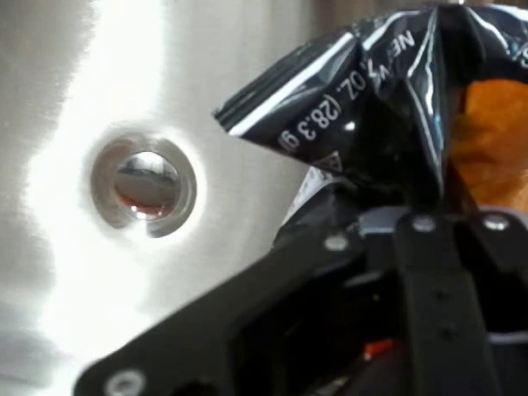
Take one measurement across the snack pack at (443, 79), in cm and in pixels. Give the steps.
Physical span ~ 4.2 cm
Edges: (443, 4), (443, 187)
Span in the image = 187 - 4 = 183 px
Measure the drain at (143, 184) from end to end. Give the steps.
Physical span ~ 6.4 cm
Edges: (92, 173), (194, 195)
Span in the image = sqrt((194 - 92)**2 + (195 - 173)**2) = 104 px
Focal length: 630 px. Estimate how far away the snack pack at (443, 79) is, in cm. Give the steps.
Depth = focal length * physical span / span in the image = 630 * 4.2 / 183 = 14.5 cm
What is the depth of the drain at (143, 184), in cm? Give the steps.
Depth = focal length * physical span / span in the image = 630 * 6.4 / 104 = 38.8 cm
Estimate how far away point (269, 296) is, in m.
0.105
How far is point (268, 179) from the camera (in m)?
0.361
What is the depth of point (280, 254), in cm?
11.8
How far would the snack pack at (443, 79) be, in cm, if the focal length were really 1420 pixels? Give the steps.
Depth = focal length * physical span / span in the image = 1420 * 4.2 / 183 = 32.6 cm
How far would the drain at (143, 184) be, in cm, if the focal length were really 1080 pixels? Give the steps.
Depth = focal length * physical span / span in the image = 1080 * 6.4 / 104 = 66.5 cm
